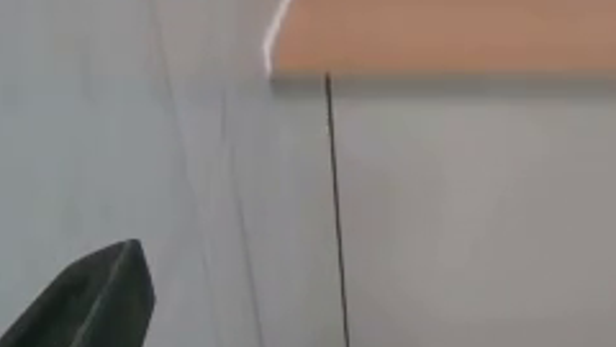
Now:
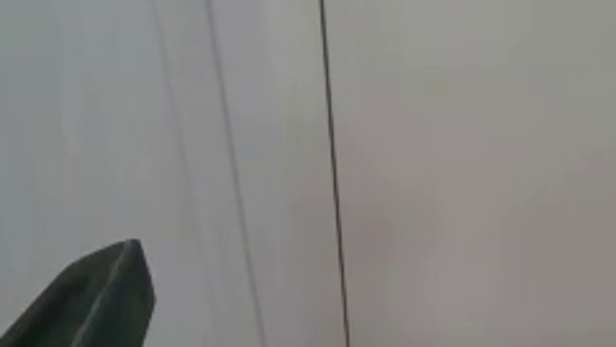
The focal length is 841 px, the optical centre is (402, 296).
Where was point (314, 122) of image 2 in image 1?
out of view
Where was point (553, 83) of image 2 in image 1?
[522, 331]
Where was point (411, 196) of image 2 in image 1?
out of view
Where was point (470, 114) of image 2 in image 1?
out of view
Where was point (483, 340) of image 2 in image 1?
out of view
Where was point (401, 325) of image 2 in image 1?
out of view
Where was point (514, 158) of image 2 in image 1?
out of view
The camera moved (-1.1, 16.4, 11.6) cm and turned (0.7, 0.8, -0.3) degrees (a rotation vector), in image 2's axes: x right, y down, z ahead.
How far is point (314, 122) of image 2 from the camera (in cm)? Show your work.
Match in image 1: out of view, so can't triangulate
Depth by eye ≈ 52.9 cm
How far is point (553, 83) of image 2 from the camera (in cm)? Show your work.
Match in image 1: (522, 331)
Lens distortion: small
Corrected for the turn = (522, 331) rotated by (-0.7, -0.8, 0.3) degrees = (510, 342)
Shift in y = 342 - 83 = 259 px
Pixels from centre = 342 - 296 = 46 px
Depth = (focal length * move down - pixels from centre * move ahead) / shift = (841 * 16.4 - 46 * 11.6) / 259 = (13792.4 - 533.6) / 259 = 13258.8 / 259 = 51.2 cm
